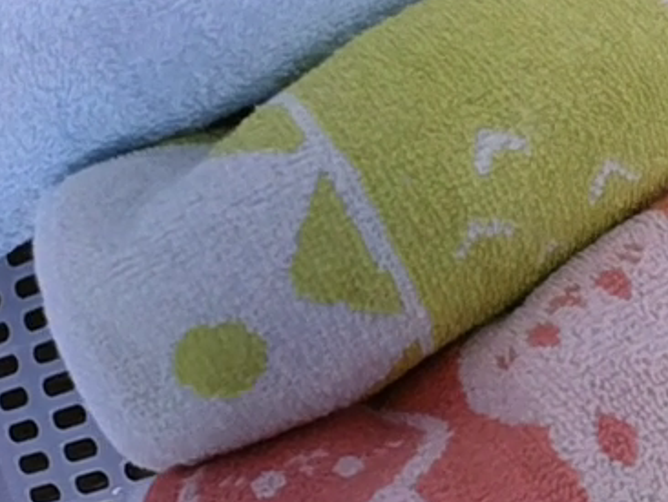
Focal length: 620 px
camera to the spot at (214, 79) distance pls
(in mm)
Its depth is about 119 mm.
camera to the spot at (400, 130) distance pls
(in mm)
Its depth is about 102 mm.
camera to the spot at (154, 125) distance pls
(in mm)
Its depth is about 120 mm.
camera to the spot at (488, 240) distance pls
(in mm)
Its depth is about 102 mm.
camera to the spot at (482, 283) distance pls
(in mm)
Its depth is about 105 mm.
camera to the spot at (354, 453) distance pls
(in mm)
Its depth is about 96 mm.
